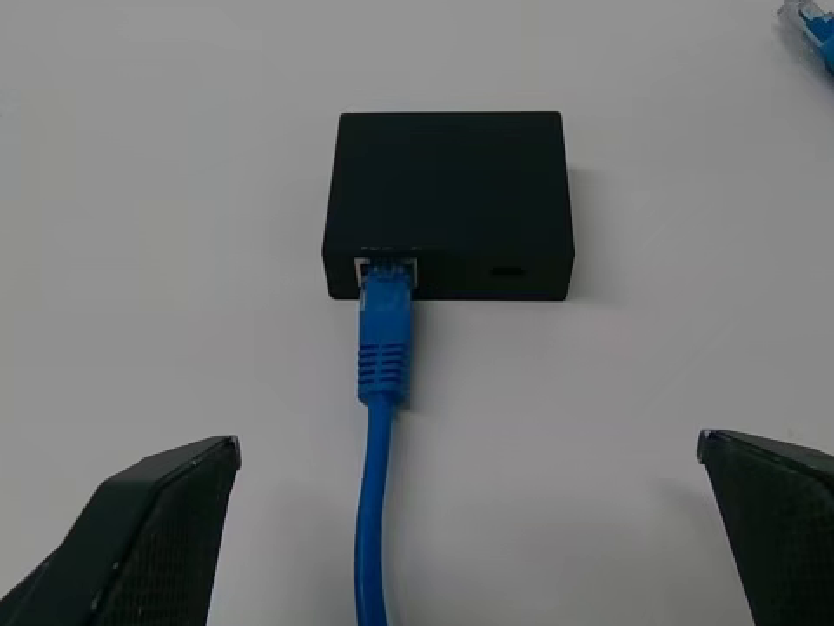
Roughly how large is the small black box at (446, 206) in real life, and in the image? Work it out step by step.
Real span ≈ 5.1 cm
Opposite edges: (329, 206), (569, 206)
Span in the image = 569 − 329 = 240 px
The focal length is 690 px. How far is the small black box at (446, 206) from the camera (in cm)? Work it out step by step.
Depth = focal length × real span / span in the image = 690 × 5.1 / 240 = 14.7 cm
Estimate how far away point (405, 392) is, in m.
0.139
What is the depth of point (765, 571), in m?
0.084
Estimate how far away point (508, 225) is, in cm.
14.5
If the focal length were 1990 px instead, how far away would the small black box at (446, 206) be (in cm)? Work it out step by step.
Depth = focal length × real span / span in the image = 1990 × 5.1 / 240 = 42.3 cm
